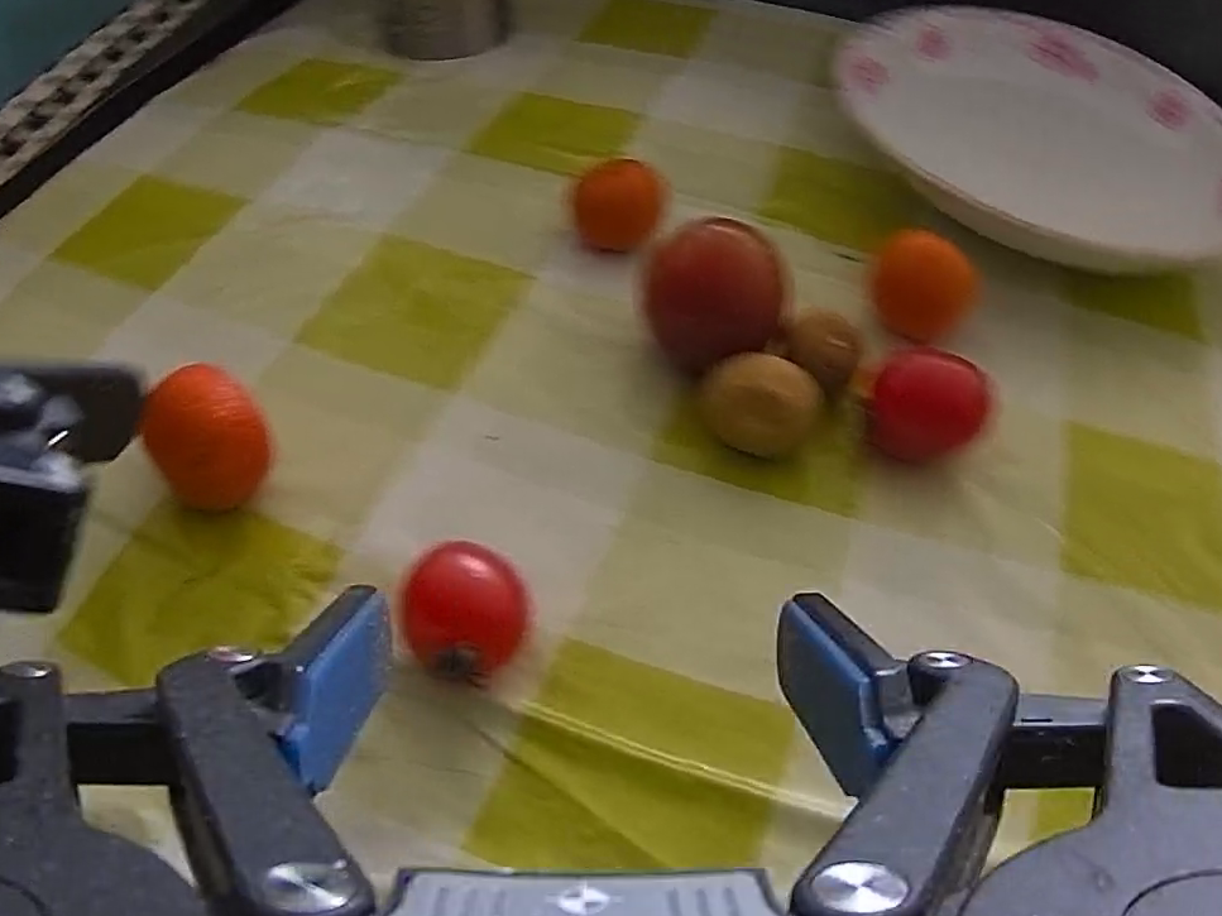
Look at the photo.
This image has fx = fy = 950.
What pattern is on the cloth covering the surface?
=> A checked pattern
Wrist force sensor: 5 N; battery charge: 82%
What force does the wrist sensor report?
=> 5 N
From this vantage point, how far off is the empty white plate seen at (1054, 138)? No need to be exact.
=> 35 cm
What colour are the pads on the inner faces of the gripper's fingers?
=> Blue
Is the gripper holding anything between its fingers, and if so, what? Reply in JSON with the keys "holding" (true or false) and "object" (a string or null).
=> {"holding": false, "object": null}
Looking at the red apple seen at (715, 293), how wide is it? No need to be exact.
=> 4 cm
